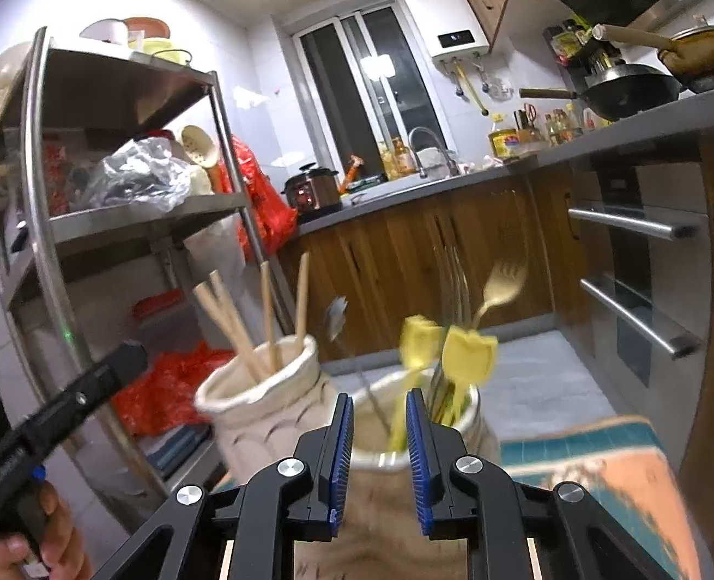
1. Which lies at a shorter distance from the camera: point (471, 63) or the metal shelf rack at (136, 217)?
metal shelf rack at (136, 217)
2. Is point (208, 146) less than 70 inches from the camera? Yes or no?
yes
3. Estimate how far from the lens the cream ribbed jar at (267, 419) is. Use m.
0.159
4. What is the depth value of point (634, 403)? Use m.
0.601
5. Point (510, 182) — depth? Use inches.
49.9
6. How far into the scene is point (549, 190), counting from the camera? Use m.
1.025
